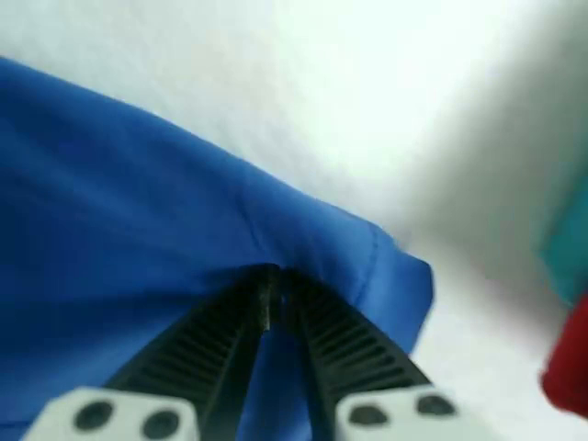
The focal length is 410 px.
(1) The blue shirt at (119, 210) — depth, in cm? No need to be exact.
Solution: about 12 centimetres
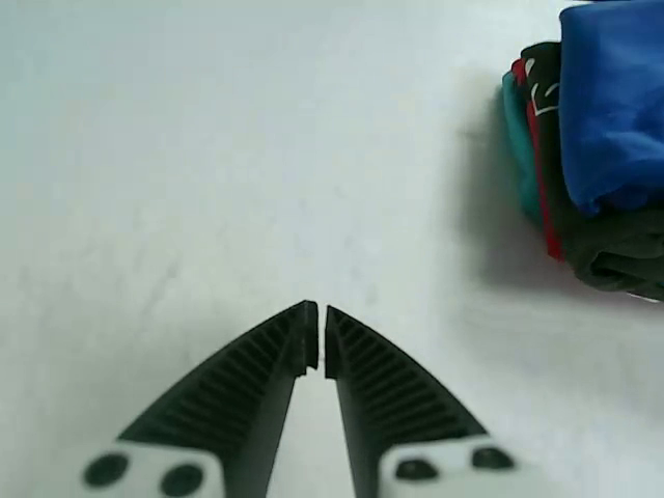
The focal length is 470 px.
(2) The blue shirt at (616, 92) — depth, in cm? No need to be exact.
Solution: about 19 centimetres
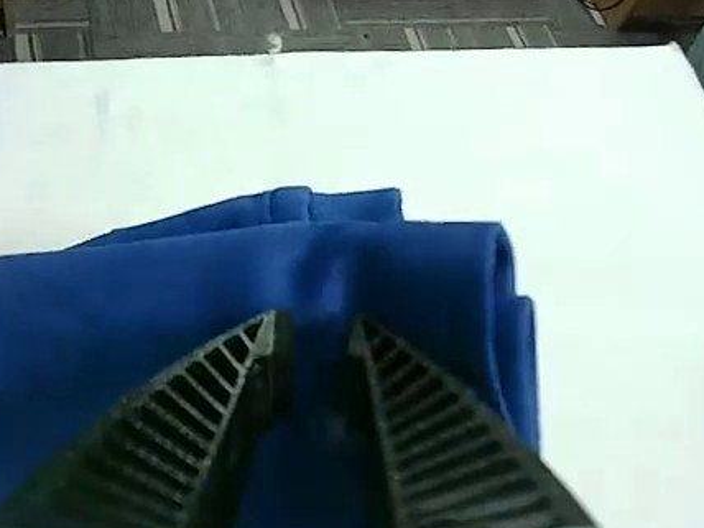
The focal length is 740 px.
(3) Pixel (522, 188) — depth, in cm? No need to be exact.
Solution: about 32 centimetres
